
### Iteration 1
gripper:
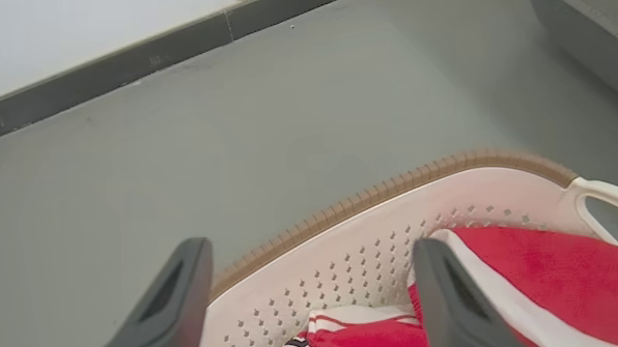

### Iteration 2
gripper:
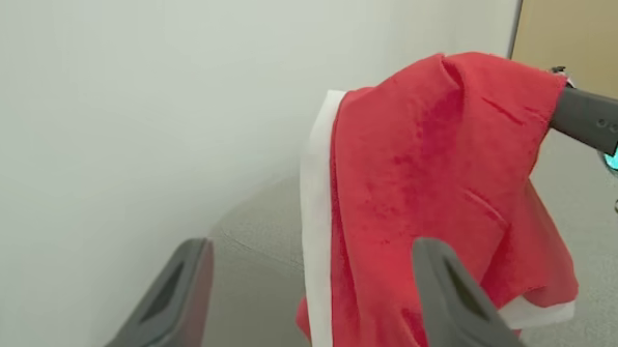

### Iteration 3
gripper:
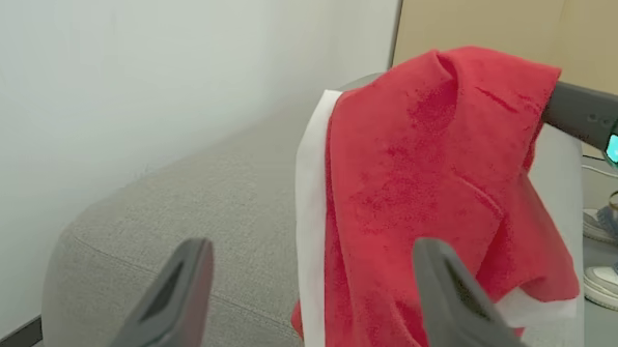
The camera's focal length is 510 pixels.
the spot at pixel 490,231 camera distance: 0.221 m
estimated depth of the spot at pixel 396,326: 0.211 m
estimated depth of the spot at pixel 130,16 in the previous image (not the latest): 0.756 m
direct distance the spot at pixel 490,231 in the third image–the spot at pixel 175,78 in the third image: 0.923 m
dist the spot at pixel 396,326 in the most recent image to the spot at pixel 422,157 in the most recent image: 0.079 m
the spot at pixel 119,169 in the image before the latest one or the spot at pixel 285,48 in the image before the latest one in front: the spot at pixel 119,169 in the image before the latest one
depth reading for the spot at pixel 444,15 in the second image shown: 1.497 m
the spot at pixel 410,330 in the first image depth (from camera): 0.346 m
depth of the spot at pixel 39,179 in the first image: 0.594 m
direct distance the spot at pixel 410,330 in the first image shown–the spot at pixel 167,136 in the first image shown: 0.394 m
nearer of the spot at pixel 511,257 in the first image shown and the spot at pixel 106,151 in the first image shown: the spot at pixel 511,257 in the first image shown
